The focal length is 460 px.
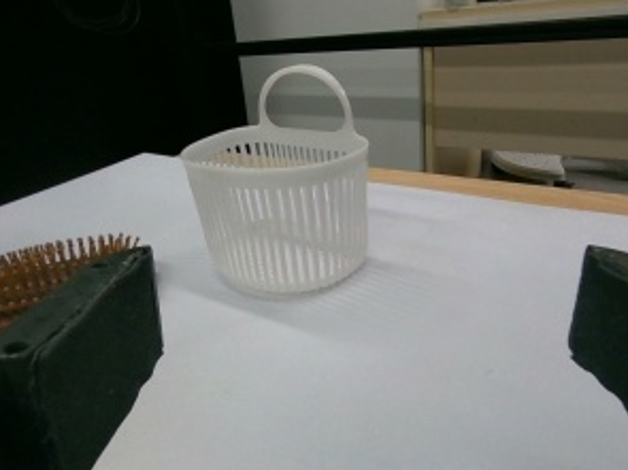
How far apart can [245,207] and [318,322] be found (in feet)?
0.29

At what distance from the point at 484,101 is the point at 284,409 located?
53.39 inches

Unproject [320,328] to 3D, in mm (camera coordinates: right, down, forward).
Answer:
(4, 59, 290)

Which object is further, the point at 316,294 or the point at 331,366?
the point at 316,294

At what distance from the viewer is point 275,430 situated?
0.735 ft

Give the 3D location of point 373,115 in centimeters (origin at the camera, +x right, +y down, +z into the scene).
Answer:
(20.3, -40.4, 156.3)

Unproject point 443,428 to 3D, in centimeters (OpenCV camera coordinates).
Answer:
(6.1, 9.0, 21.3)

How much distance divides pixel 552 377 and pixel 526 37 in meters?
0.96

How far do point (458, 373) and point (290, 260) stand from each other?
0.434ft

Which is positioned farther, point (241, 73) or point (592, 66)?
point (241, 73)

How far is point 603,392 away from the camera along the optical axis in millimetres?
219

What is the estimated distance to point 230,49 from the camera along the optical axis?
1.44 m

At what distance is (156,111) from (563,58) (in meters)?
1.28

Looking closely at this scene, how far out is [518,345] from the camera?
0.26 metres

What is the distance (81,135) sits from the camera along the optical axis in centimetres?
145.6

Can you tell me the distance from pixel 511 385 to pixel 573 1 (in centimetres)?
125.6

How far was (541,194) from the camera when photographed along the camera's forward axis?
0.47 metres

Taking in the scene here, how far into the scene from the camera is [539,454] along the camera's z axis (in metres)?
0.20

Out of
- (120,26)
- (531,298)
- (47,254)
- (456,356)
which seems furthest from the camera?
(120,26)

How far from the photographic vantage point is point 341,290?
0.33m

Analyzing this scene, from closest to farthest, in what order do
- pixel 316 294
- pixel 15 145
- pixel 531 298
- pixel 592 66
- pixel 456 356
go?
1. pixel 456 356
2. pixel 531 298
3. pixel 316 294
4. pixel 592 66
5. pixel 15 145

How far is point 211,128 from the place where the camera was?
1608 millimetres

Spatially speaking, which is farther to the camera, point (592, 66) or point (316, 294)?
point (592, 66)
